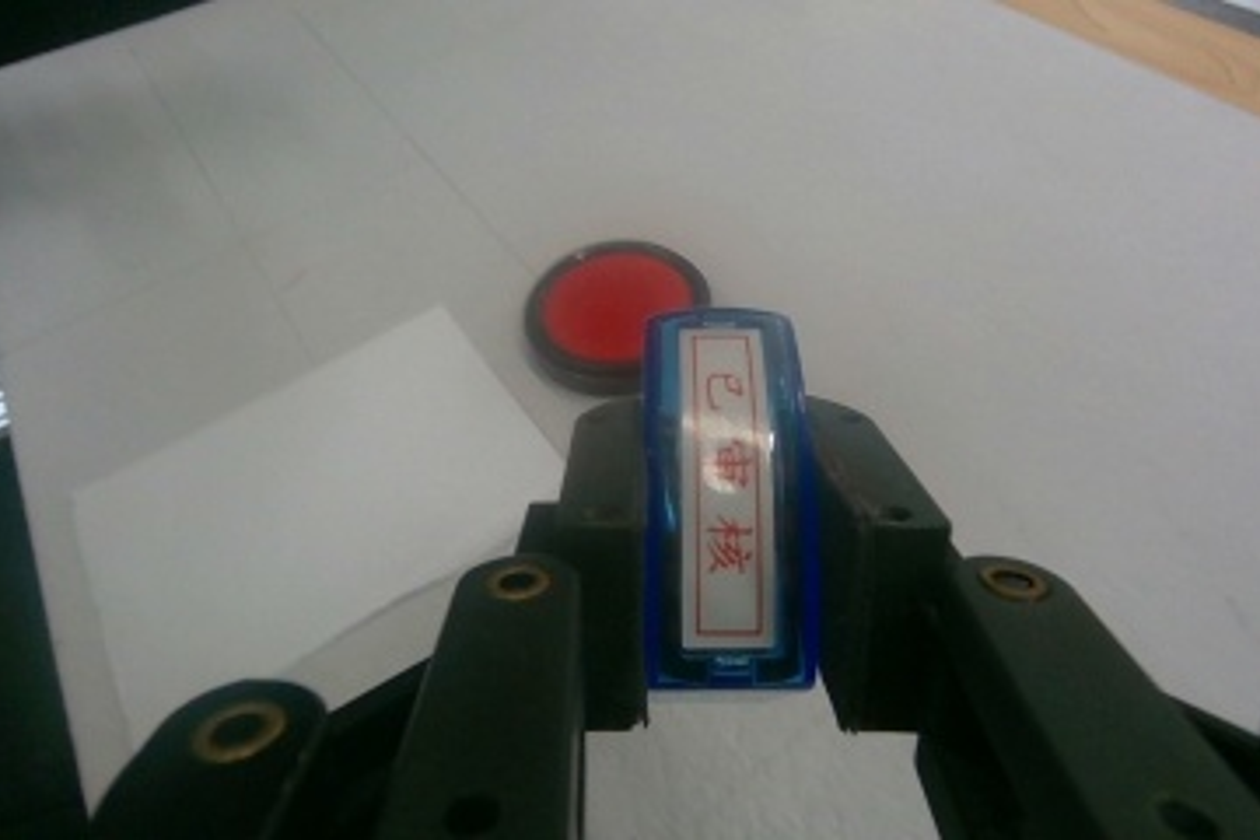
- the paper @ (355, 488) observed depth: 25.9 cm
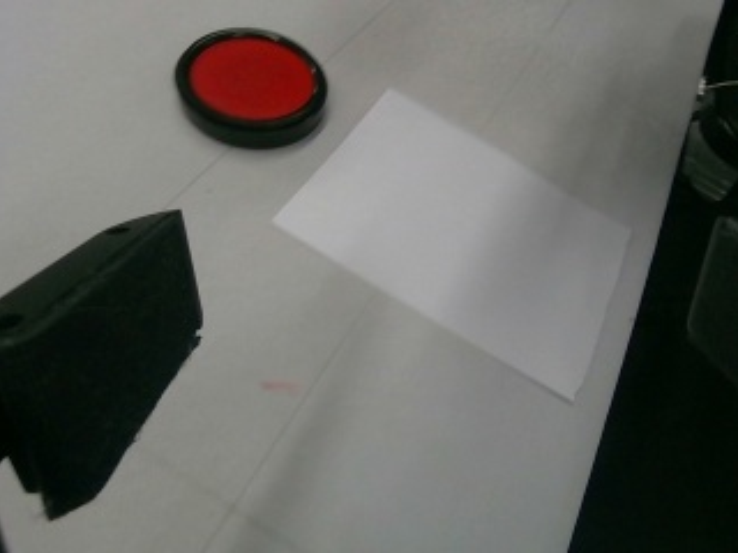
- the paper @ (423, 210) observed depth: 23.5 cm
